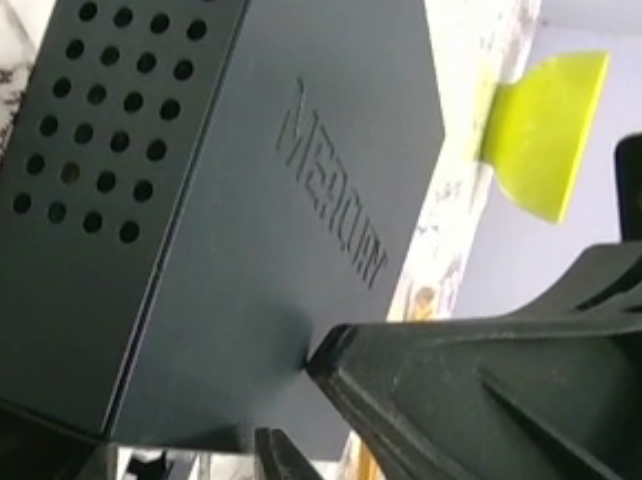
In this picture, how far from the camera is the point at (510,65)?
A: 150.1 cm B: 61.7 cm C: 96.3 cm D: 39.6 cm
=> B
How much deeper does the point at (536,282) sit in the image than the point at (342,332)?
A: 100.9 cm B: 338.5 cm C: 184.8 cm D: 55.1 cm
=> D
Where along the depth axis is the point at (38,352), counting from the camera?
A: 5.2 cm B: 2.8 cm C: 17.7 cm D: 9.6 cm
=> D
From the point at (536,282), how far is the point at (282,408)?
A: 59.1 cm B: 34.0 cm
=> A
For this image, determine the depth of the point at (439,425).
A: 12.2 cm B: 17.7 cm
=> B
